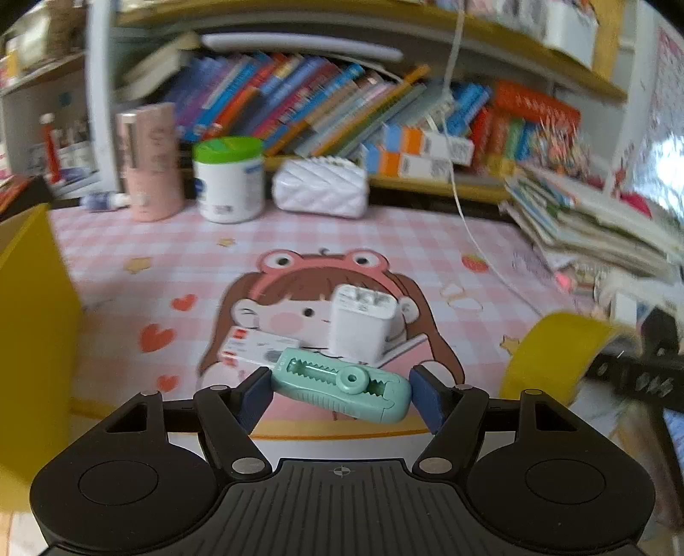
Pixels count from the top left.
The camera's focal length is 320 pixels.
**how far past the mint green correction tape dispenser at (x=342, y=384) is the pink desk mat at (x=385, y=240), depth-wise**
0.262 m

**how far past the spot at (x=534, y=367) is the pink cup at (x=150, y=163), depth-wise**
0.210 m

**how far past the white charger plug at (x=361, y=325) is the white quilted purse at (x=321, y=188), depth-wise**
0.169 m

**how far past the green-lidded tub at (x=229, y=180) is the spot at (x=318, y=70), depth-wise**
0.065 m

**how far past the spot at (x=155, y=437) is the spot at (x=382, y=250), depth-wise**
0.312 m

